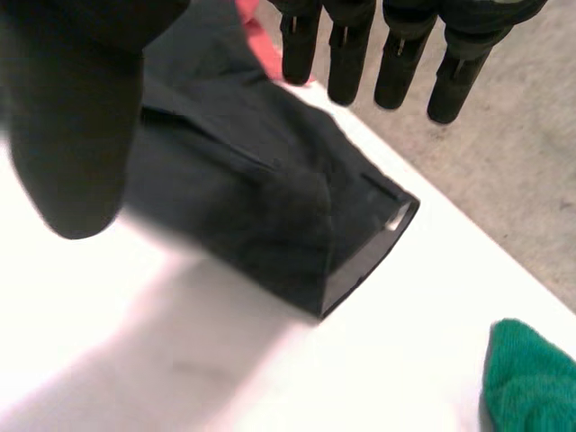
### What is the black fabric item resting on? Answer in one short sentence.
The black fabric item is resting on a white surface.

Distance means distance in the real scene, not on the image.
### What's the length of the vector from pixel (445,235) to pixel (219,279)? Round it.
My estimate is 35 cm.

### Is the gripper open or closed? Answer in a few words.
It is open.

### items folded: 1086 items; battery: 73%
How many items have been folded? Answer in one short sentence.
1086 items have been folded.

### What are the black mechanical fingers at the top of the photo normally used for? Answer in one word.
Grasping

